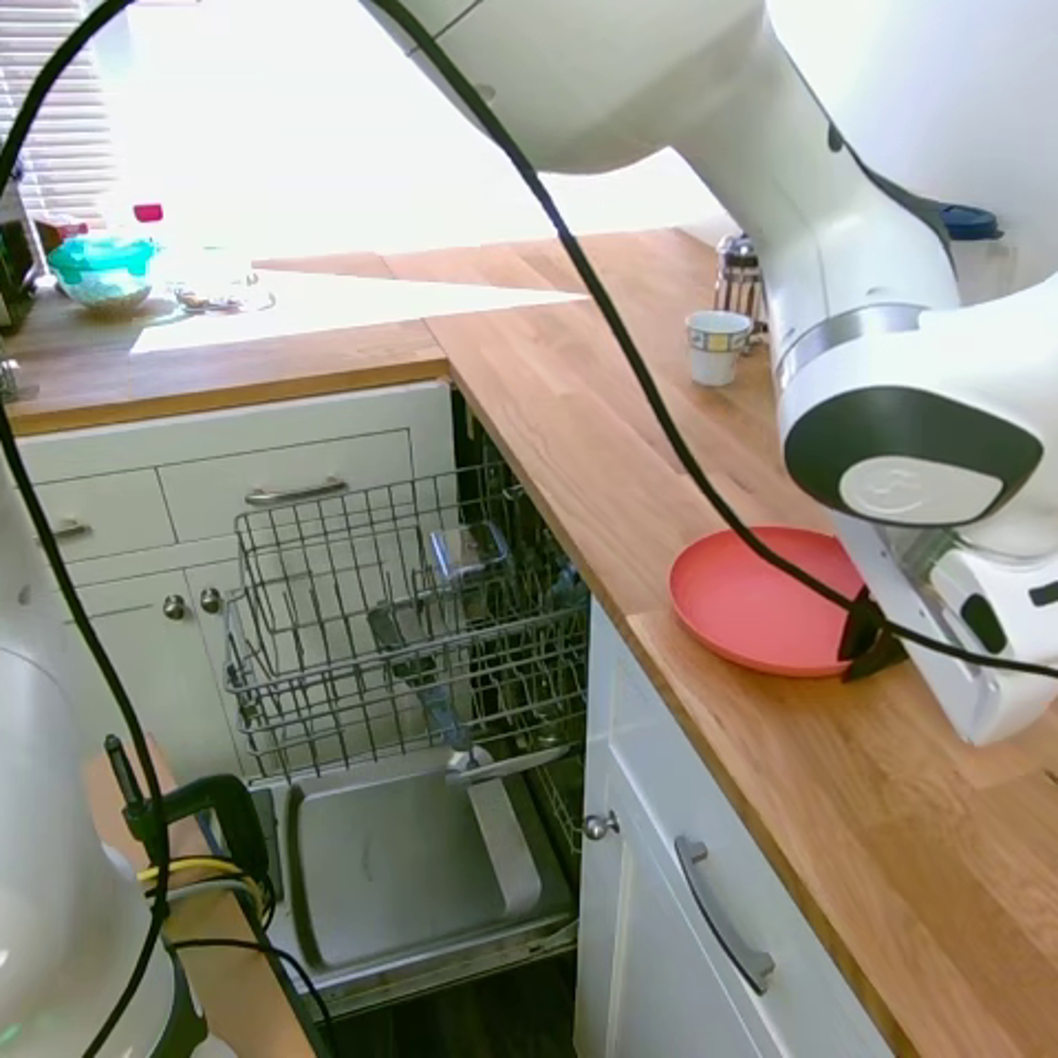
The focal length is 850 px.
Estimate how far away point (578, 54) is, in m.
0.251
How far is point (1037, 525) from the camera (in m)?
0.422
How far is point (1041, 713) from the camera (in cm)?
47.8
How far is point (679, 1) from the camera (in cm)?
24.6
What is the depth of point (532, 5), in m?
0.240
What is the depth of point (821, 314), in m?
0.408
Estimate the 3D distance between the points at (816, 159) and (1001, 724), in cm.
31.5
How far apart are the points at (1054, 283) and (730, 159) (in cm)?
15.1
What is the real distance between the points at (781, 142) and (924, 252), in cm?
9.4
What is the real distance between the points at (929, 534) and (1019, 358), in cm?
12.5
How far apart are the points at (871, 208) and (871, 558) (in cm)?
22.7
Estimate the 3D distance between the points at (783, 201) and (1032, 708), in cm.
30.4
